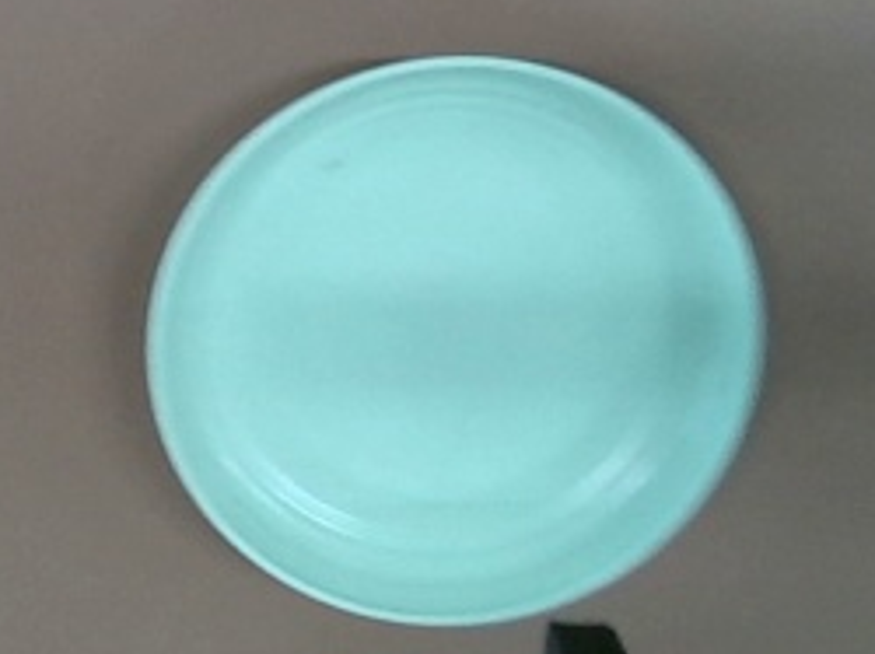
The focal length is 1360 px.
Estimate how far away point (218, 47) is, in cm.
44.4
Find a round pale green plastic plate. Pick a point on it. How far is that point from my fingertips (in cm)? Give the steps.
Where the fingertips would meet: at (157, 652), depth: about 16.4 cm
Round pale green plastic plate: at (460, 327), depth: about 46.1 cm
Ahead = object depth - fingertip depth = 46.1 - 16.4 = 29.7 cm
Right of the fingertips: about 8.3 cm
Down from the fingertips: about -0.3 cm
Straight-line distance = sqrt(ahead^2 + right^2 + down^2) = sqrt(29.7^2 + 8.3^2 + (-0.3)^2) = 30.8 cm
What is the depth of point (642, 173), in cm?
43.7
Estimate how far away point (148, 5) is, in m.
0.44
